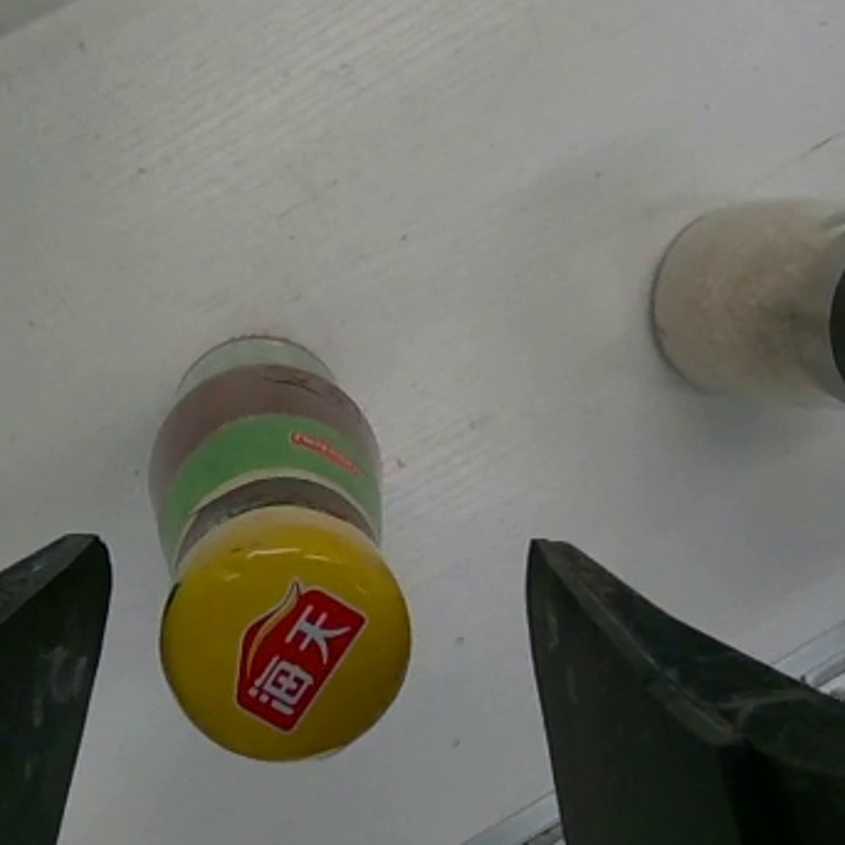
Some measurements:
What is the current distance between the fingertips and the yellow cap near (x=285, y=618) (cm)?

2.6 centimeters

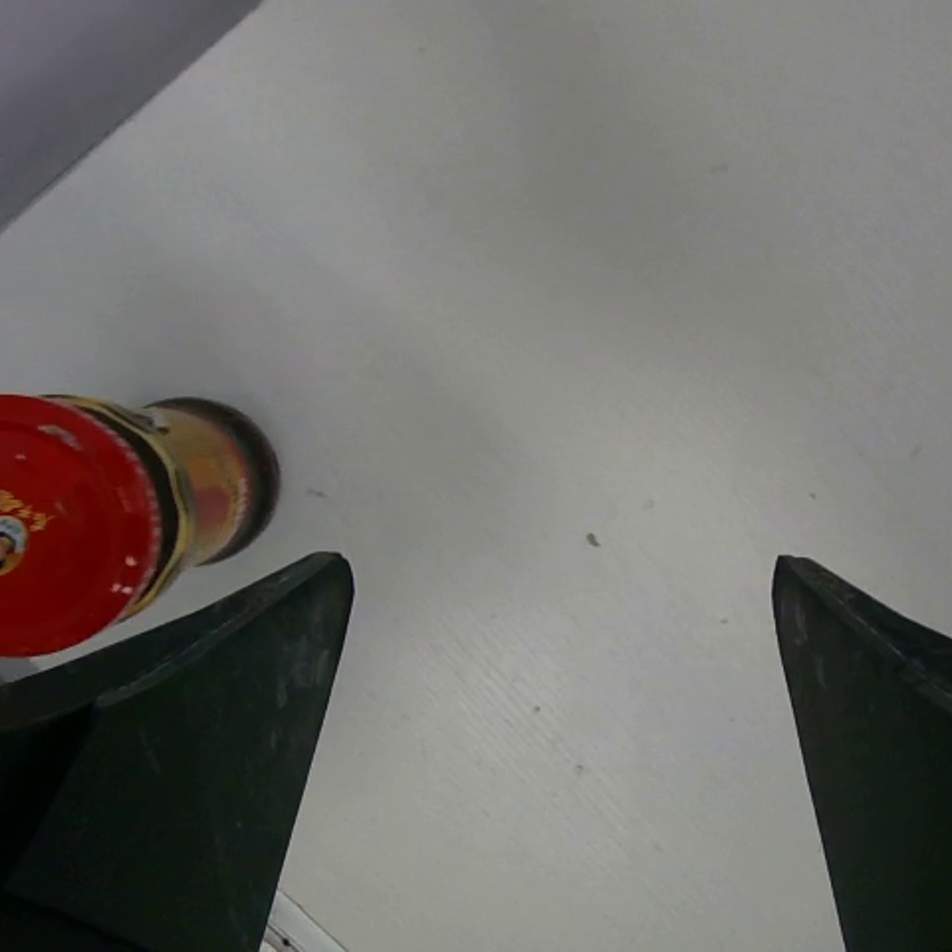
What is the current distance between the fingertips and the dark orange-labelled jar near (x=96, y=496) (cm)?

12.2 centimeters

